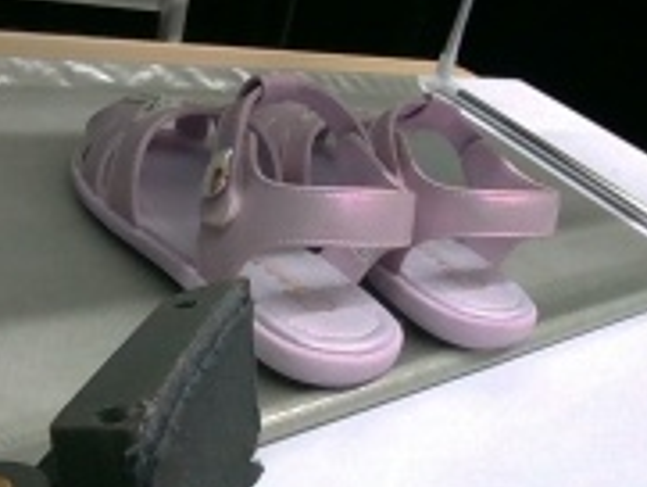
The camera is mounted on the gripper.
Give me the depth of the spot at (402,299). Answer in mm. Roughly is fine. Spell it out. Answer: Two hundred eighty-one millimetres.
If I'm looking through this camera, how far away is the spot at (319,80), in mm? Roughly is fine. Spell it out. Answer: Five hundred nine millimetres.
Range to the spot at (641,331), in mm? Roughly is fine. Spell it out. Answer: Three hundred forty millimetres.
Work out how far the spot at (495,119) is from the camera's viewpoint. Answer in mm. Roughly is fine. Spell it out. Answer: Five hundred thirty-eight millimetres.
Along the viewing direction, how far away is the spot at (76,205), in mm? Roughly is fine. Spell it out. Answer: Three hundred thirteen millimetres.
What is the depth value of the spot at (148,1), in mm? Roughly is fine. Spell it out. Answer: One thousand nine hundred sixty-seven millimetres.
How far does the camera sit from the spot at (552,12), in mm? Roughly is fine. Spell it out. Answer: One thousand five hundred twenty-eight millimetres.
